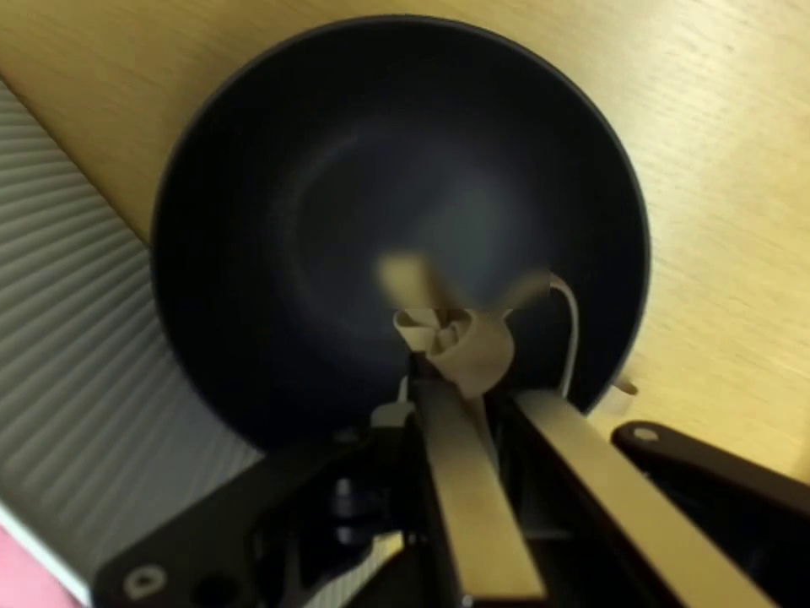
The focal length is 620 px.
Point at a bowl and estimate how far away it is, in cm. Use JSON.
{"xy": [271, 153], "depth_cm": 25.2}
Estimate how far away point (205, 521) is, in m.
0.092
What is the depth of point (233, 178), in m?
0.245
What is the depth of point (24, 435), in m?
0.171
